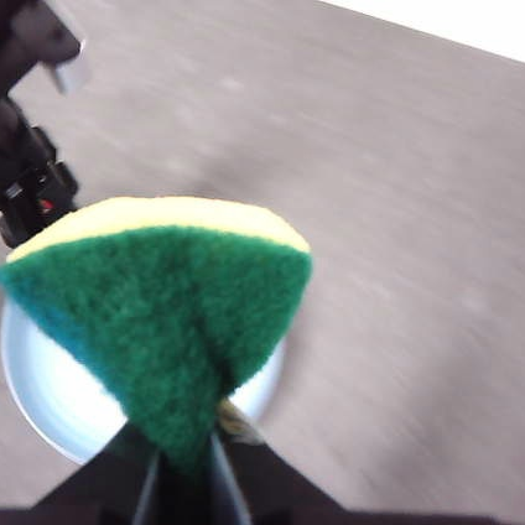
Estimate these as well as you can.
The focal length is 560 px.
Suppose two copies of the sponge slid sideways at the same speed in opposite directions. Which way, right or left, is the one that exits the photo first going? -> left
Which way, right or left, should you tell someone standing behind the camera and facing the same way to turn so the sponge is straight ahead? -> left
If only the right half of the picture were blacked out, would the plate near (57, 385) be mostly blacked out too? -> no
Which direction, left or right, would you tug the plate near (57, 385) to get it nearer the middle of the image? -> right
